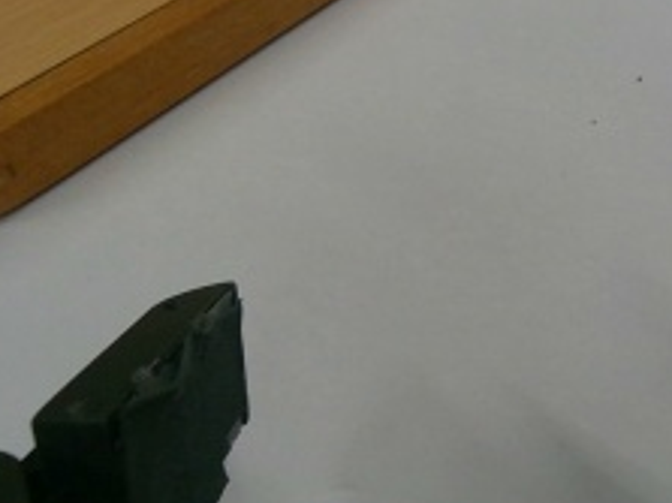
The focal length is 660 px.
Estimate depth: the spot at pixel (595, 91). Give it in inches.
The spot at pixel (595, 91) is at a depth of 7.1 in.
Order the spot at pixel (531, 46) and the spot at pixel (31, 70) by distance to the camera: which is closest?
When the spot at pixel (531, 46) and the spot at pixel (31, 70) are compared by distance to the camera, the closer is the spot at pixel (31, 70).
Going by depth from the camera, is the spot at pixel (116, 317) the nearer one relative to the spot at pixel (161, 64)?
yes
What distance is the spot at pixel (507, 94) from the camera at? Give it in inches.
From the lens, the spot at pixel (507, 94) is about 7.1 in away.
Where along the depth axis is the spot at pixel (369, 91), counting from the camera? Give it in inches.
The spot at pixel (369, 91) appears at a camera distance of 7.2 in.
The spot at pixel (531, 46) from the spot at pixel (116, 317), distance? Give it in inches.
The distance of the spot at pixel (531, 46) from the spot at pixel (116, 317) is about 5.4 in.
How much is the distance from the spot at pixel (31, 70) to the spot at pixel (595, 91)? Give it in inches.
Going straight from the spot at pixel (31, 70) to the spot at pixel (595, 91) covers 5.7 in.
